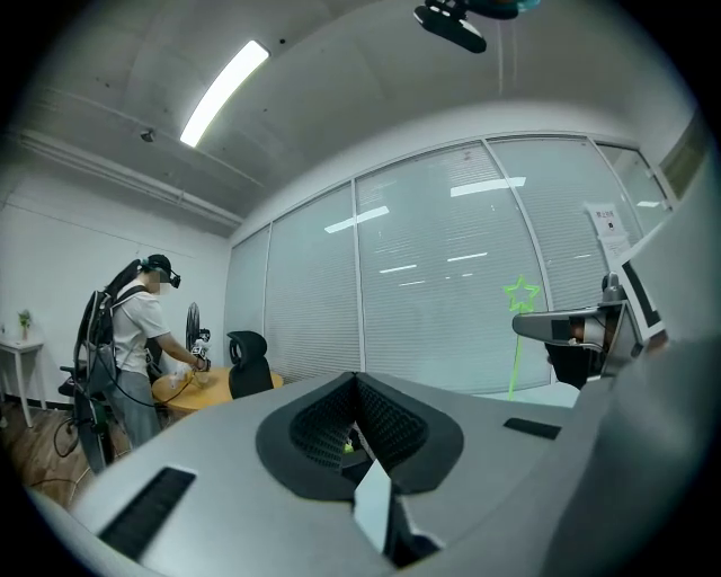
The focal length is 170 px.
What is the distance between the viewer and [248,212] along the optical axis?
7.587 ft

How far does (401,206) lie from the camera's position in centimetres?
114.0

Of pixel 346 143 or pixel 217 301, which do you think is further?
pixel 217 301

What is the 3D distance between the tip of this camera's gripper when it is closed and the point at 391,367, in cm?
99.8

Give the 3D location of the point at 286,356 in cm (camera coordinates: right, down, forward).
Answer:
(-65.0, 61.5, 141.1)

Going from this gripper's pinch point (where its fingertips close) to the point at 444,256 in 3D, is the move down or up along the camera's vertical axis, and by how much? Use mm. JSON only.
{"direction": "up", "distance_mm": 247}

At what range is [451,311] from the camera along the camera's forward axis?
0.891 m

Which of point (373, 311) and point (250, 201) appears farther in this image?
point (250, 201)

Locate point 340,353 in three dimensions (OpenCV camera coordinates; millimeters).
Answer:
(-129, 461, 1163)

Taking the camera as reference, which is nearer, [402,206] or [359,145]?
[402,206]

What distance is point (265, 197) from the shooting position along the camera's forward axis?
2118mm

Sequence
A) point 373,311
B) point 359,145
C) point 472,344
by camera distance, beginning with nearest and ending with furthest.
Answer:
point 472,344 → point 373,311 → point 359,145

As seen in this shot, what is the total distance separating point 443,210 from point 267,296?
5.817 ft

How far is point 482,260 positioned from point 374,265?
0.679 m

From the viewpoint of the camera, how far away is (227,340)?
2089 mm

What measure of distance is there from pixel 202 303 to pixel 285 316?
1.719 meters

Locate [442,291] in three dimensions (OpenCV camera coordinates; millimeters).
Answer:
(482, 17, 933)

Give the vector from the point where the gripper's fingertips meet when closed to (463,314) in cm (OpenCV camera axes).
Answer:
(57.2, 9.4, 74.6)

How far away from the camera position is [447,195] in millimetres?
996

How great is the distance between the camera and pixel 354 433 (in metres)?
0.911

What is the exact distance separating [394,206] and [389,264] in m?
0.447

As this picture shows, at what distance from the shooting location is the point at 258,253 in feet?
6.349

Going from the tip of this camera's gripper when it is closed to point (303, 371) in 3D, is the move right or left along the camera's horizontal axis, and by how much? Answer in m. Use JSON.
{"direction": "left", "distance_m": 0.464}

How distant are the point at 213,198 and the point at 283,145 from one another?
1.468 meters

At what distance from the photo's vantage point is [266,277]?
1748 millimetres

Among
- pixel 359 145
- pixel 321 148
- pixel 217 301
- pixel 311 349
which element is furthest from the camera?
pixel 217 301

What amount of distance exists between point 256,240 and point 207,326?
1478 mm
